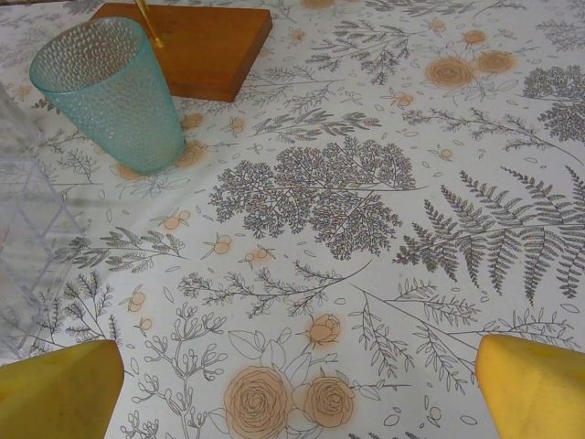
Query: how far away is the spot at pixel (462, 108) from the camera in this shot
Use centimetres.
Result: 29.4 centimetres.
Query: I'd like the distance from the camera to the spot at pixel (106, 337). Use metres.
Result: 0.234 metres.
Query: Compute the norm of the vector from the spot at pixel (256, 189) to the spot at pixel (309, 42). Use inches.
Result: 7.2 inches.
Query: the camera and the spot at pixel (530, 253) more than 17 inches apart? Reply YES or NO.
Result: NO.
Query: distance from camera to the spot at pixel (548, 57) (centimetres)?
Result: 31.1 centimetres.
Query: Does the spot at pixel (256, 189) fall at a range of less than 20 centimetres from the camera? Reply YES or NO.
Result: NO.
